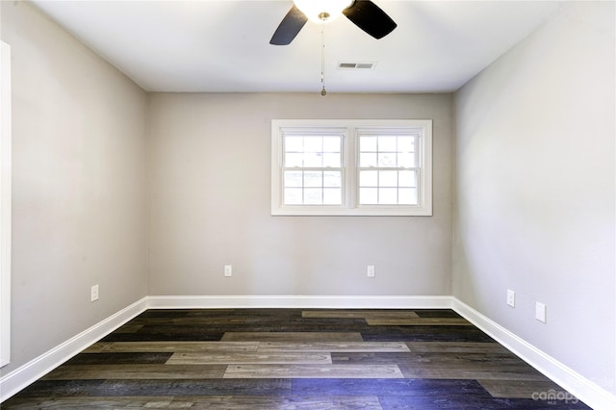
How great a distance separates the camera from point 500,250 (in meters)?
2.51

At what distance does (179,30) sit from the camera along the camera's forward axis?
2125 millimetres

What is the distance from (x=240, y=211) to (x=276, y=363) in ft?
5.53

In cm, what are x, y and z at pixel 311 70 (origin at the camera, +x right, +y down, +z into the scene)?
(3, -125, 273)

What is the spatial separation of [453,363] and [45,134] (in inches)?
131

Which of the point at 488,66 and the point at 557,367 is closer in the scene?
the point at 557,367

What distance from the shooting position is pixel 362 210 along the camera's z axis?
3320 millimetres

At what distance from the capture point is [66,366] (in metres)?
2.10

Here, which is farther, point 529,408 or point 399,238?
point 399,238

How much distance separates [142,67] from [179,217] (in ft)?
5.05

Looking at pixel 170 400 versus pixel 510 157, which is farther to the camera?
pixel 510 157

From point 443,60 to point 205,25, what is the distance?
1962 mm

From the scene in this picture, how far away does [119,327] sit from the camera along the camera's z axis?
9.05 ft

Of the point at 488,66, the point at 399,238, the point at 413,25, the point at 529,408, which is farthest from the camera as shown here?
the point at 399,238

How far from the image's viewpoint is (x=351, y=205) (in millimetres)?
3330

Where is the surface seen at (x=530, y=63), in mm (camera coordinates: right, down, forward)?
(1650, -1052, 2168)

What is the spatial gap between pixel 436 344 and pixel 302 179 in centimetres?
208

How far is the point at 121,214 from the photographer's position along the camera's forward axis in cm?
287

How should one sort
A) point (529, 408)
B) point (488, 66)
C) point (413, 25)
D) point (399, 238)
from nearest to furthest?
point (529, 408) < point (413, 25) < point (488, 66) < point (399, 238)

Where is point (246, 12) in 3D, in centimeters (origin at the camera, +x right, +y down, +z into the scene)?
(-40, -127, 193)

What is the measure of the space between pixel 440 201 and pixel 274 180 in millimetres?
1899

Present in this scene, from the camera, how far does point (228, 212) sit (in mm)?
3309

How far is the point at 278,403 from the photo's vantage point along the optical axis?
1.72 m
